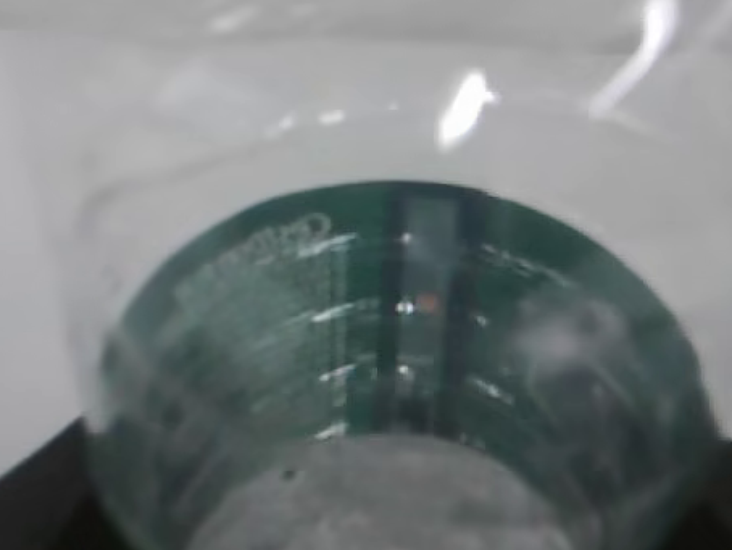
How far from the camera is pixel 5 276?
0.207m

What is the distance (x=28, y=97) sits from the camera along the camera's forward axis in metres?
0.284

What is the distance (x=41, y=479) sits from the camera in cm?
8.3

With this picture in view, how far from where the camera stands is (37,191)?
238 millimetres

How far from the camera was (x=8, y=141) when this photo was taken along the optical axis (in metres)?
0.258

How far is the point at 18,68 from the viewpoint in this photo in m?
0.299

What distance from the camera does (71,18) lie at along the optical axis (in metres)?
0.344

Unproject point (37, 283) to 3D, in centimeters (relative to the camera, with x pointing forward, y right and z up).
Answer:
(20.5, -8.3, -0.2)

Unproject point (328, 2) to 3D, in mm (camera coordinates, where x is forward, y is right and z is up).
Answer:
(340, -17, 120)

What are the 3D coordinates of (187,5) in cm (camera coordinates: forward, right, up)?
(34.2, -7.8, 11.8)

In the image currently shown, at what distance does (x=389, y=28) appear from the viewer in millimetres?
342

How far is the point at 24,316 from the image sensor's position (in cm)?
19.6
